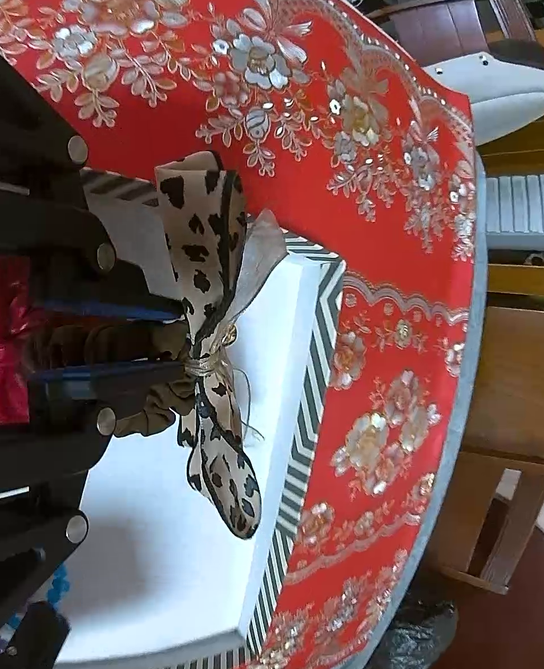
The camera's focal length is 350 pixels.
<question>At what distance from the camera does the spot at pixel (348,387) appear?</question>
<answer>about 274 mm</answer>
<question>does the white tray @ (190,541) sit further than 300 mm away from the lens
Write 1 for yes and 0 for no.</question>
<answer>0</answer>
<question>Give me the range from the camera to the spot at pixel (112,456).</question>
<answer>about 164 mm</answer>
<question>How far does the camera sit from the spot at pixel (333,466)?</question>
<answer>about 277 mm</answer>
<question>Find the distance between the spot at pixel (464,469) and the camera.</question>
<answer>about 707 mm</answer>
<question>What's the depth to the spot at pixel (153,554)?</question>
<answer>about 182 mm</answer>
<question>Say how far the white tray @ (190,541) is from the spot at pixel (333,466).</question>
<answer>about 134 mm</answer>
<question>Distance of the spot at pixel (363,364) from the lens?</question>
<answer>about 282 mm</answer>
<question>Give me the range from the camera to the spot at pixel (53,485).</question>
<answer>about 62 mm</answer>
